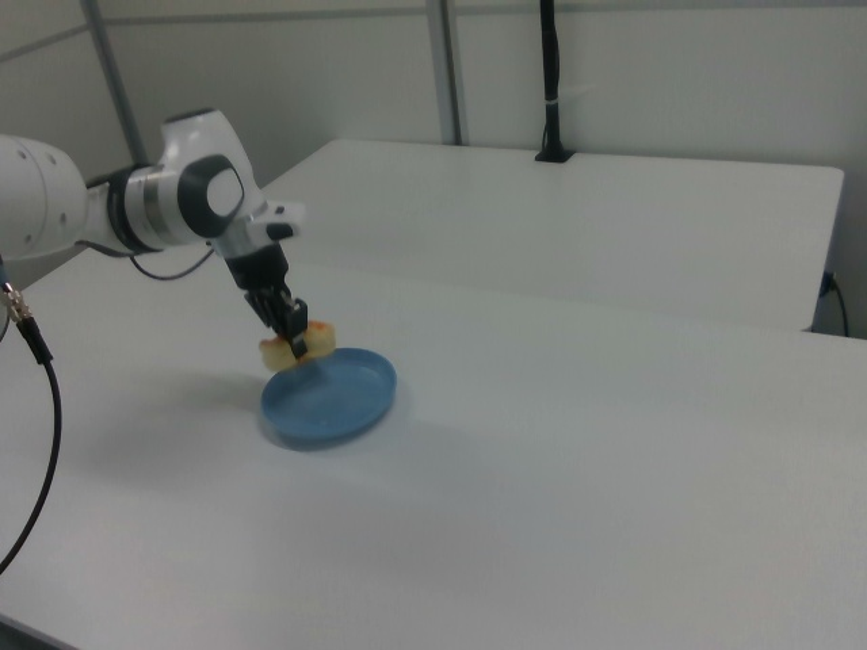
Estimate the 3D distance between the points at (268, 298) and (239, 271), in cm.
5.9
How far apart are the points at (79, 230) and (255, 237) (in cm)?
30.2
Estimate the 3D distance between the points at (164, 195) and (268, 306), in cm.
23.8
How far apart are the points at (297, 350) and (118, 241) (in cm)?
29.6
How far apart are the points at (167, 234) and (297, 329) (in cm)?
24.6
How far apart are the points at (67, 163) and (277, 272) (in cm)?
37.5
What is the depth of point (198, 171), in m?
0.95
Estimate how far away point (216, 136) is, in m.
0.99
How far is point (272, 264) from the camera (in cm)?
109.0
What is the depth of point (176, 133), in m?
0.98
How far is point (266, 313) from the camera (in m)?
1.15
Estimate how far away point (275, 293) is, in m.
1.10
